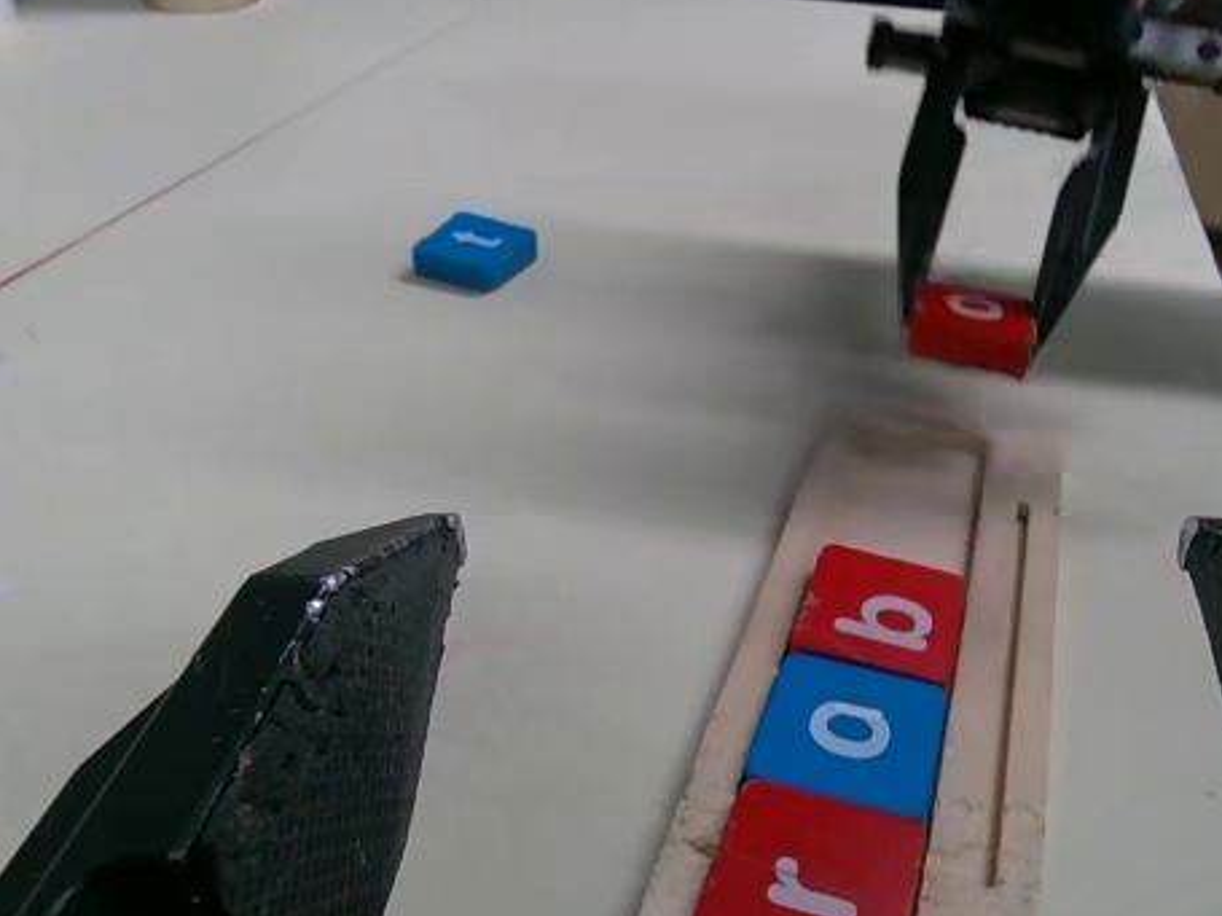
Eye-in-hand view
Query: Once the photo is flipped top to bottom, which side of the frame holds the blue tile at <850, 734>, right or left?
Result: right
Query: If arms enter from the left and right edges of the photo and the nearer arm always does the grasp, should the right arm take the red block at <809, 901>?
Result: yes
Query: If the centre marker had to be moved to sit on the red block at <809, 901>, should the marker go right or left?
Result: right
